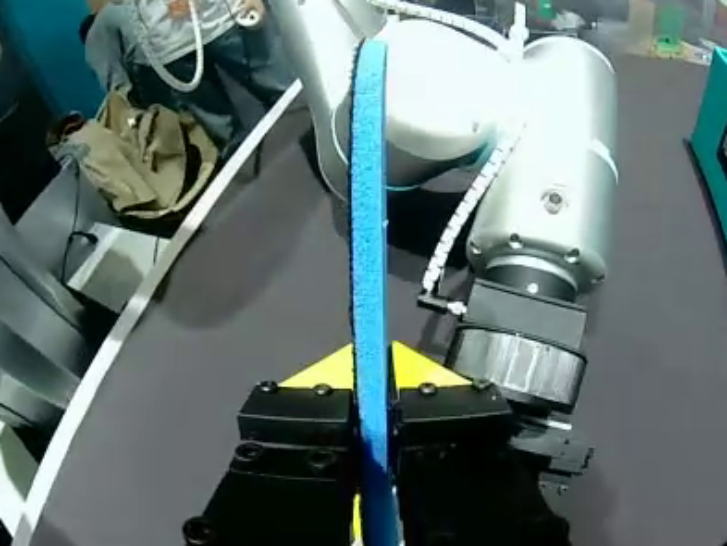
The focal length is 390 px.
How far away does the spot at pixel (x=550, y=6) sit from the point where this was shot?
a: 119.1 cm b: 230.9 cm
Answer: b
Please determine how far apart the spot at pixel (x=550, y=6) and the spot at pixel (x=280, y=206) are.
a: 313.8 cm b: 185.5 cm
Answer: a
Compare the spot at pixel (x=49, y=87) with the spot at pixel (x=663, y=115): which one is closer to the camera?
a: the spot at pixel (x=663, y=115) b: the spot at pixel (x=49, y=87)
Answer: a
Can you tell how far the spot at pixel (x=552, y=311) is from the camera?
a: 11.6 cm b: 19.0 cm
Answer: b
